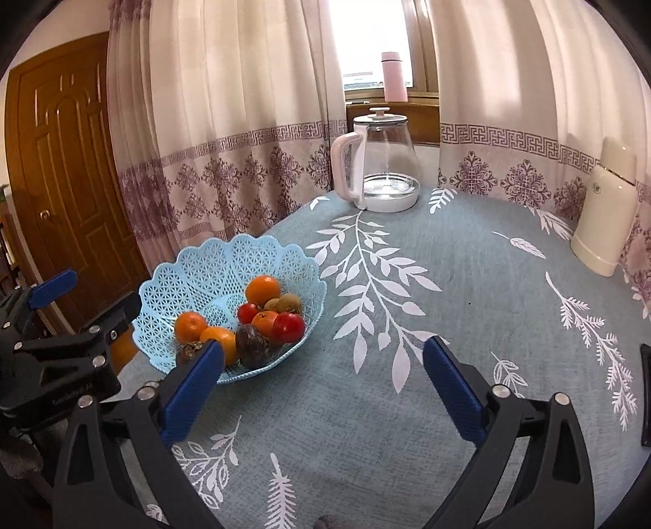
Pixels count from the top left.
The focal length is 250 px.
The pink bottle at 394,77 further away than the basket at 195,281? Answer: yes
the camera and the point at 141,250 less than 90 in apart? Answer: yes
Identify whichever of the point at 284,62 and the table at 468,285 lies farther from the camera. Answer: The point at 284,62, I'd say.
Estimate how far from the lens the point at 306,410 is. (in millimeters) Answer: It's about 189 mm away.
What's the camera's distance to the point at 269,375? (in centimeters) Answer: Close to 22.0 cm.
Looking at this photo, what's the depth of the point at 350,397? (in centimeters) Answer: It's 19.6 cm away.
